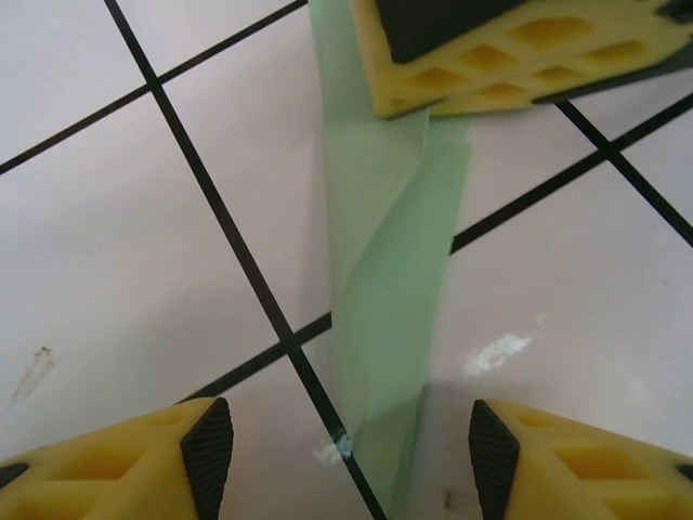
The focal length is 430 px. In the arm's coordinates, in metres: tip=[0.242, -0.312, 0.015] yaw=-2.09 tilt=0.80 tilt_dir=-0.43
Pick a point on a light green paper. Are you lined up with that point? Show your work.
Light green paper: pixel (395, 172)
Going straight down, the gripper lands at: (354, 417)
Gap right in the picture ≈ 0.013 m
Gap up in the picture ≈ 0.066 m
Picture right, in the arm's axes = (cos(yaw), sin(yaw)) = (cos(-2.09), sin(-2.09)) = (-0.496, -0.868)
Picture up, in the arm's axes = (-sin(yaw), cos(yaw)) = (0.868, -0.496)
Move = gap right · picture right + gap up · picture up = 0.013 · (-0.496, -0.868) + 0.066 · (0.868, -0.496) = (0.051, -0.044) m
Target = tip + move = (0.242, -0.312) + (0.051, -0.044) = (0.293, -0.356) m
Length of the move = √(0.051² + (-0.044)²) = 0.067 m
Lined up (within 0.02 m)? 0.067 ≥ 0.02, so no
